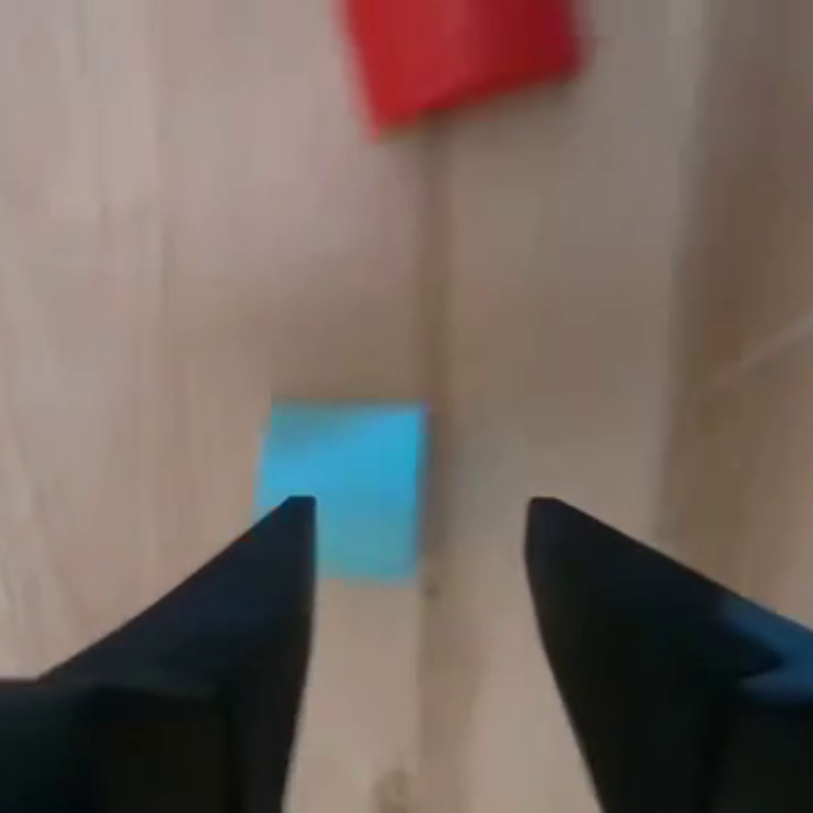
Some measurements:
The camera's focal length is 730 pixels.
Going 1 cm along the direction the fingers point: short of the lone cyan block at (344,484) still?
yes

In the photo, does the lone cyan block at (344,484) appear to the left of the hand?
yes

